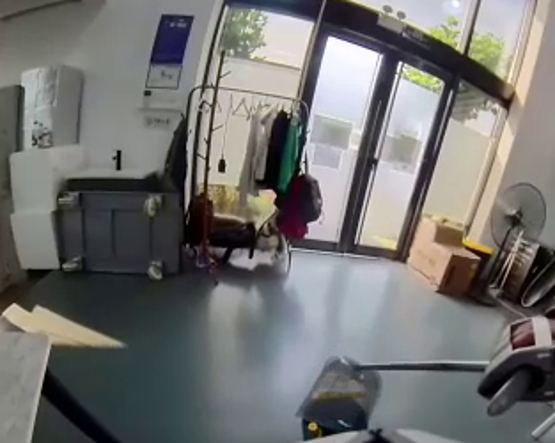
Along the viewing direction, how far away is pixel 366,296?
About 7.0 ft.

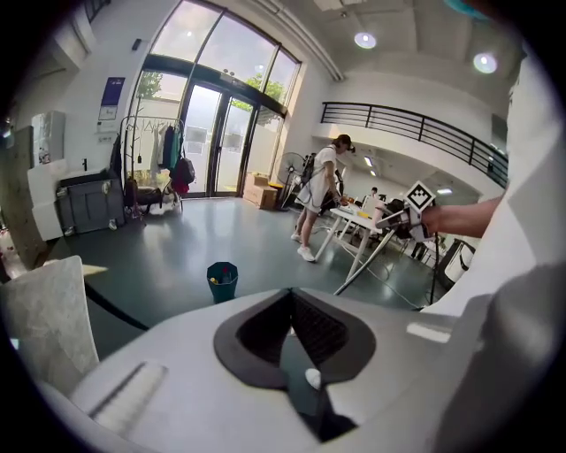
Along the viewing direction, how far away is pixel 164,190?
About 5.7 ft.

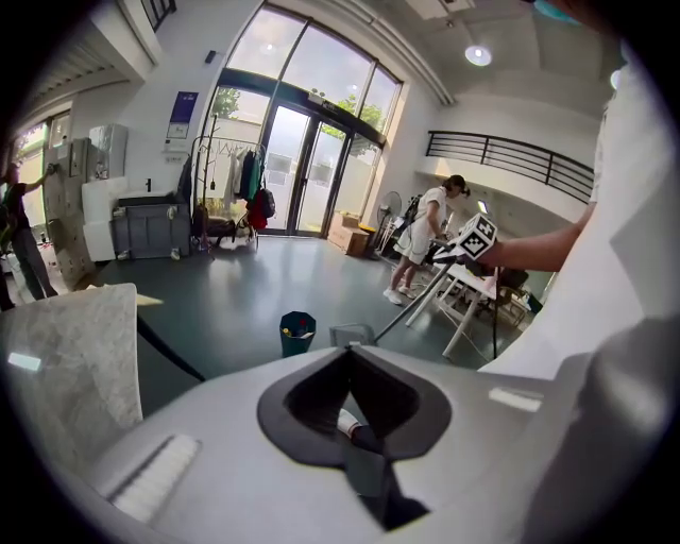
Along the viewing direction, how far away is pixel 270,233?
About 9.3 ft.

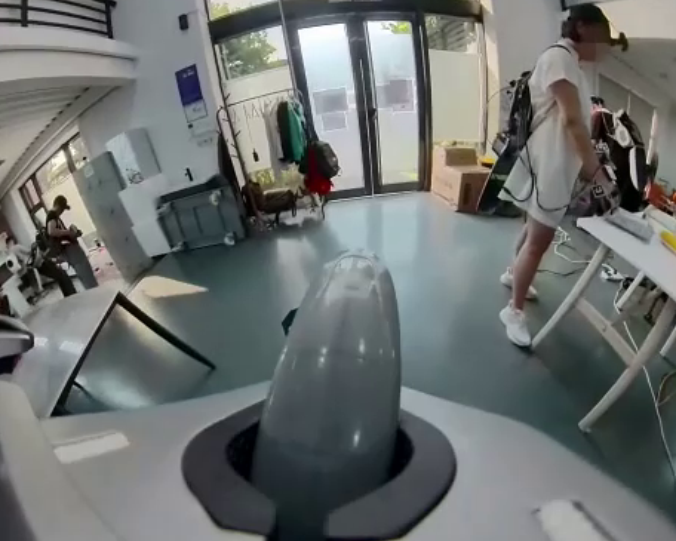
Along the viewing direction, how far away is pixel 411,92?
About 7.5 ft.

